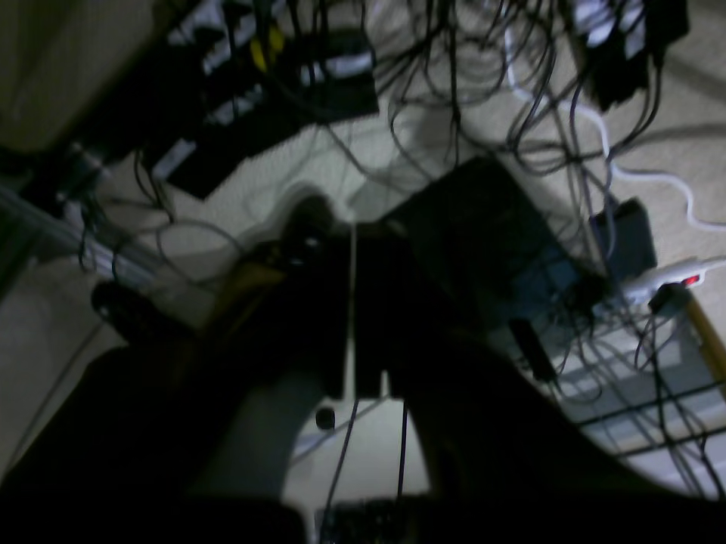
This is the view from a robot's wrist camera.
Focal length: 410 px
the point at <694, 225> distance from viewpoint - 28.1 centimeters
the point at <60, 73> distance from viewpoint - 21.6 centimeters
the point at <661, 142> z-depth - 24.2 centimeters
